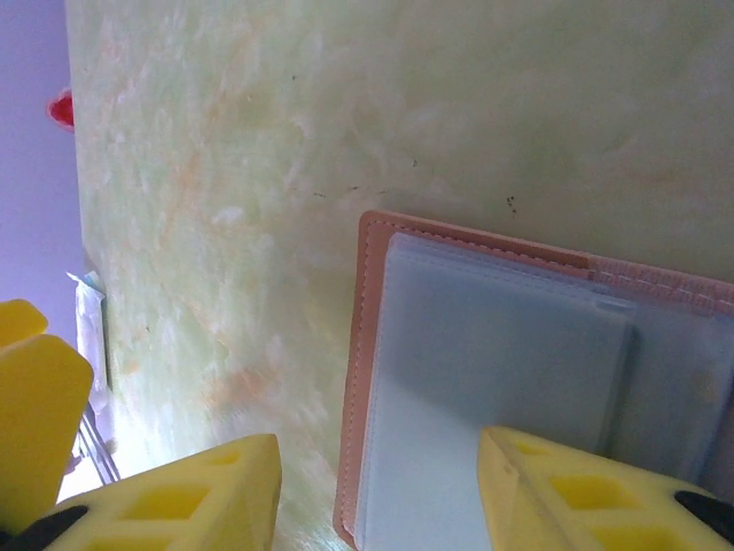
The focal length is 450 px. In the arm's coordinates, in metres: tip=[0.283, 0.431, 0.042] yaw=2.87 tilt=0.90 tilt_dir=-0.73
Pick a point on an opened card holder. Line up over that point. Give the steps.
Opened card holder: pixel (482, 346)
Where the gripper would land: (448, 420)
Error right in the image ≈ 0.010 m
Error up in the image ≈ 0.020 m
Image right, in the arm's axes = (cos(yaw), sin(yaw)) = (cos(2.87), sin(2.87)) = (-0.963, 0.268)
Image up, in the arm's axes = (-sin(yaw), cos(yaw)) = (-0.268, -0.963)
Move = error right × image right + error up × image up = 0.010 × (-0.963, 0.268) + 0.020 × (-0.268, -0.963) = (-0.015, -0.017) m
New position = tip + move = (0.283, 0.431) + (-0.015, -0.017) = (0.268, 0.414) m
Distance to move = √((-0.015)² + (-0.017)²) = 0.023 m
Lined up before moving (within 0.02 m)? 0.023 ≥ 0.02, so no
